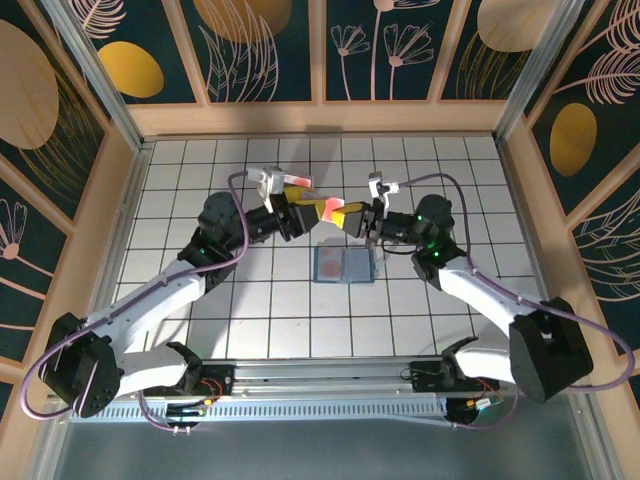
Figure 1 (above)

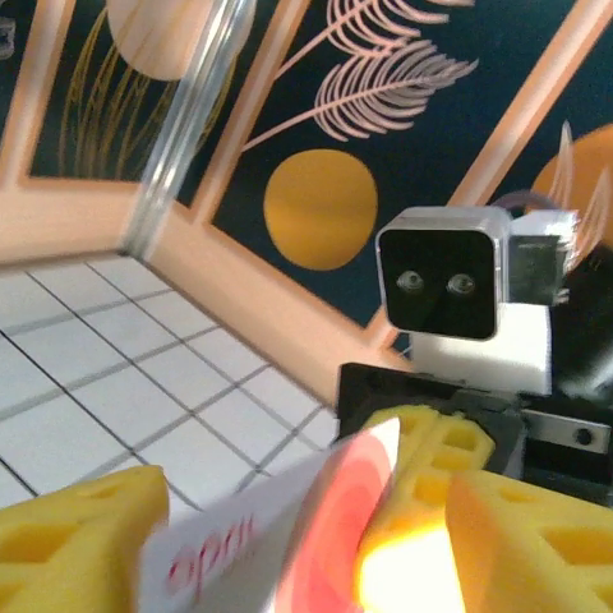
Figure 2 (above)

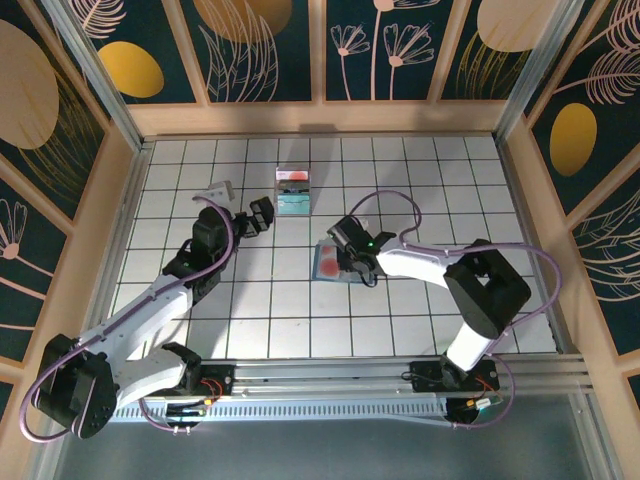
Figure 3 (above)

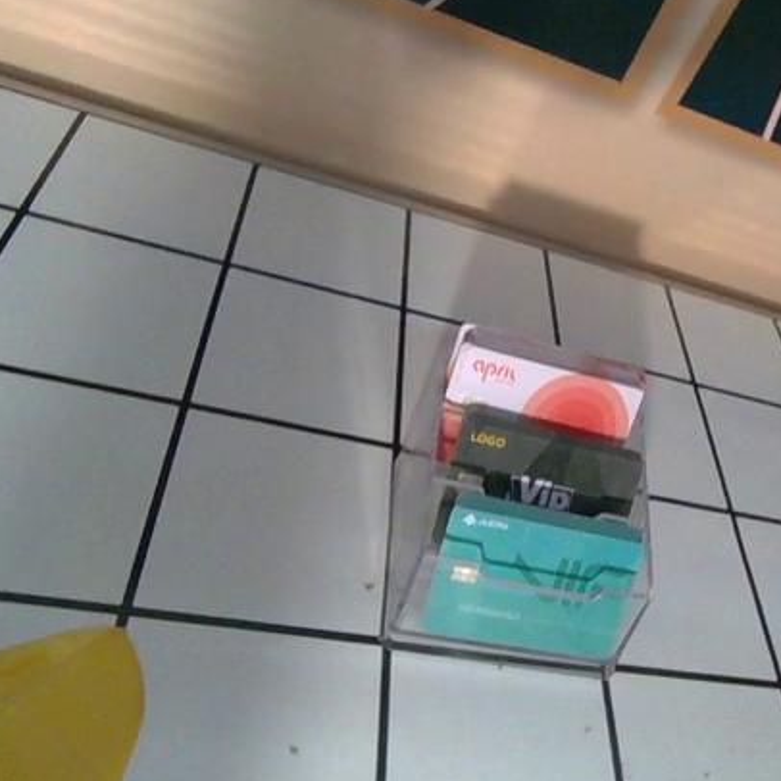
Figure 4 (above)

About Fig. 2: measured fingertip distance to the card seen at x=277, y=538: 1 centimetre
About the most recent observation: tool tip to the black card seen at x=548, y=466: 24 centimetres
